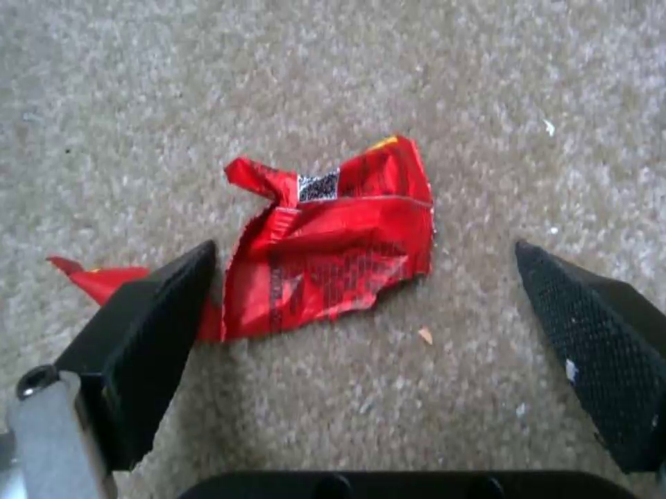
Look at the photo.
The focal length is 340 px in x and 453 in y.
[request] distance between the crumpled red wrapper at <333, 242> and pixel <340, 275>, in mm?
[reply] Close to 9 millimeters.
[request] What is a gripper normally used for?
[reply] It is used for grasping and picking up objects.
[request] The crumpled red wrapper at <333, 242>: less than 170 millimeters from camera? True or false?
[reply] true
[request] What's the 3D distance pixel <471, 310> to pixel <556, 276>, in mm?
[reply] Close to 35 millimeters.
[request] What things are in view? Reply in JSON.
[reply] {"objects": ["crumpled red wrapper", "black gripper fingers", "speckled beige-grey floor", "small bits of debris"]}
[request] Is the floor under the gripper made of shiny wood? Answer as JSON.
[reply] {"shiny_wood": false, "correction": "The floor is a speckled beige-grey surface, not shiny wood."}
